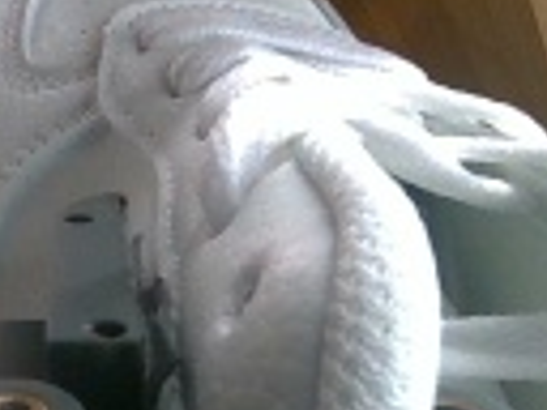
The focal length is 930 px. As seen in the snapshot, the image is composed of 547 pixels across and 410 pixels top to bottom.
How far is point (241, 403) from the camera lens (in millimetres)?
82

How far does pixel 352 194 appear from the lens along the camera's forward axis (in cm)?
9.2

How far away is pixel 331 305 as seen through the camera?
81mm

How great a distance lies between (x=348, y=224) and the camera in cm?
8.8

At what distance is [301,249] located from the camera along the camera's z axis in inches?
3.46

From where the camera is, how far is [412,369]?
7.8 centimetres

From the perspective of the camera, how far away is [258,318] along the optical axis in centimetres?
8.5

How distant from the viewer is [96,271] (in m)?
0.096

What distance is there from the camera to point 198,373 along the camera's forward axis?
3.36 inches
